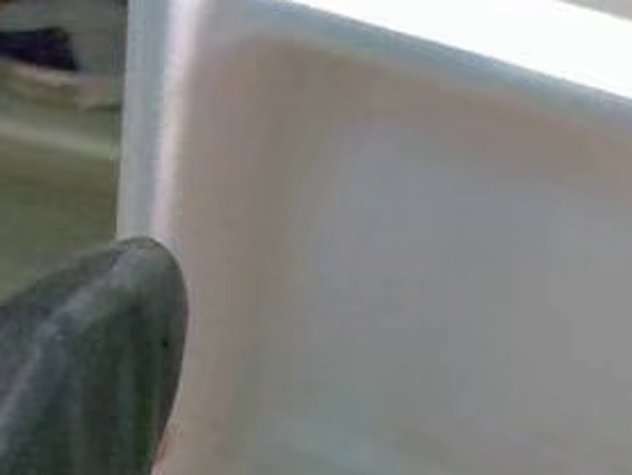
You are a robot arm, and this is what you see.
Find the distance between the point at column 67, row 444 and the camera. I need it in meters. Roughly 0.074 meters.
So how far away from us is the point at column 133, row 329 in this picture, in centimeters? Estimated at 8.7 centimeters.
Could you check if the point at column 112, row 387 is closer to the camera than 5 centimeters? nope
